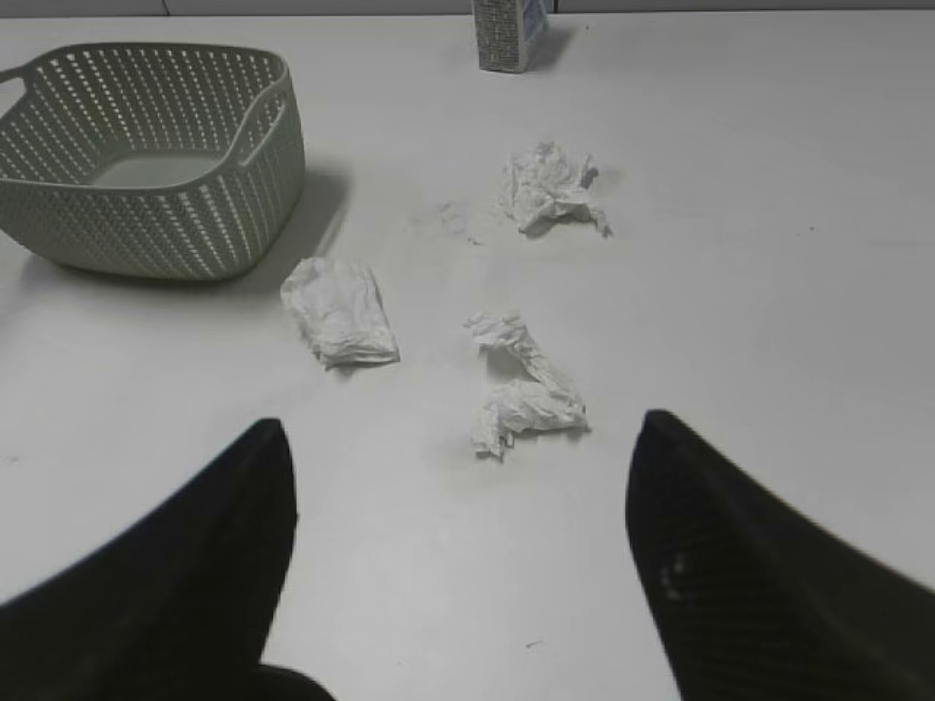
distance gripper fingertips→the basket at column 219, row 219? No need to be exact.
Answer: Straight-line range from the fingertips to the basket: 0.34m.
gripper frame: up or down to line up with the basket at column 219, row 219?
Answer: Go down.
